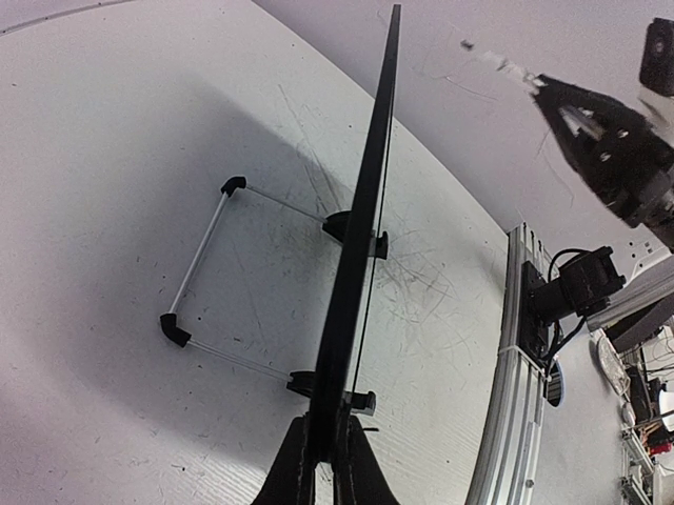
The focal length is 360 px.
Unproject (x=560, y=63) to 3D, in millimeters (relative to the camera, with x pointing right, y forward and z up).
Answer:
(372, 438, 292)

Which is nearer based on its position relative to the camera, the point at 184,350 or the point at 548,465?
the point at 184,350

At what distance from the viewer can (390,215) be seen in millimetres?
433

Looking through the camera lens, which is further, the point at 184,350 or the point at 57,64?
the point at 57,64

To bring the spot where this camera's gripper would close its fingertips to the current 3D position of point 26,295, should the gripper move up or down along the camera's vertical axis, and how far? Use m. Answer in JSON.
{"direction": "up", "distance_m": 0.019}

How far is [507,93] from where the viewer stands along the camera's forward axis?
508mm

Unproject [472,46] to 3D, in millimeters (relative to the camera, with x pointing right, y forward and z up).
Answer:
(235, 490, 325)

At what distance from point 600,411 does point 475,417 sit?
453mm

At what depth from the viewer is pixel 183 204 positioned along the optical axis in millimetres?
281

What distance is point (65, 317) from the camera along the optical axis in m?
0.188

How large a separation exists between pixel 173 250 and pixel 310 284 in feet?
0.398

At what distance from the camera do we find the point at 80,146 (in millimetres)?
248

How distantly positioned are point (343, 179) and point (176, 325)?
261mm

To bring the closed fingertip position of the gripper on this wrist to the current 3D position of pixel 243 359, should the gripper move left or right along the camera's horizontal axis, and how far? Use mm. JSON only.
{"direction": "left", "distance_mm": 61}

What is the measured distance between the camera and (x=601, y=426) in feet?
1.653

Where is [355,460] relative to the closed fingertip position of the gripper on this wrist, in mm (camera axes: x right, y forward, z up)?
(5, -27, 6)

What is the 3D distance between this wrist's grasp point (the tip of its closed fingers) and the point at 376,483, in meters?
0.036

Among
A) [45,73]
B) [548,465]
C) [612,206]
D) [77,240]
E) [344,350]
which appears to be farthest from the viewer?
[548,465]

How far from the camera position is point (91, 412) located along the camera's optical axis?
0.170 m

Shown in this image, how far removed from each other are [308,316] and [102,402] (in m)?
0.175

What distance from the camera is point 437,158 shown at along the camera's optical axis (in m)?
0.629

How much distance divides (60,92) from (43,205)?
0.442 feet

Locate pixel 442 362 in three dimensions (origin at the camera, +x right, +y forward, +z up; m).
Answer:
(0.122, 0.356, -0.124)

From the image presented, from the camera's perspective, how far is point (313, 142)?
422 mm

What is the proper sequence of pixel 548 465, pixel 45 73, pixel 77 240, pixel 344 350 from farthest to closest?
pixel 548 465 > pixel 45 73 > pixel 77 240 > pixel 344 350

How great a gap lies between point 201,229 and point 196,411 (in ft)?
0.468

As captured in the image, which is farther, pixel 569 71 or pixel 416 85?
pixel 416 85
